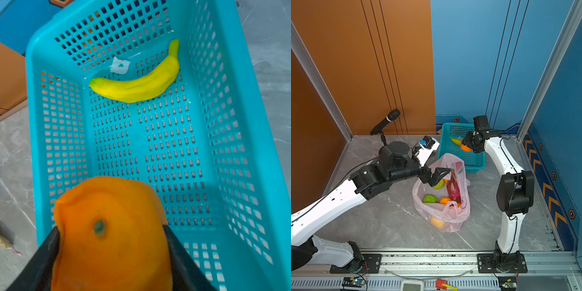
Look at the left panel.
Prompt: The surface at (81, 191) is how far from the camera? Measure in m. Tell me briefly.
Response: The camera is 0.087m from the surface at (81, 191).

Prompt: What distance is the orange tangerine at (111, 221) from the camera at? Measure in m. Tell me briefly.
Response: Maybe 0.080m.

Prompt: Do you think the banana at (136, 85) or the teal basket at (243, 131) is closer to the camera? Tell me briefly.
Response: The teal basket is closer.

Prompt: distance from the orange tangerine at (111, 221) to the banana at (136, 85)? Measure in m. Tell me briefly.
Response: About 0.205m.

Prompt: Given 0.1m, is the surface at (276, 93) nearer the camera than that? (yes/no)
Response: no

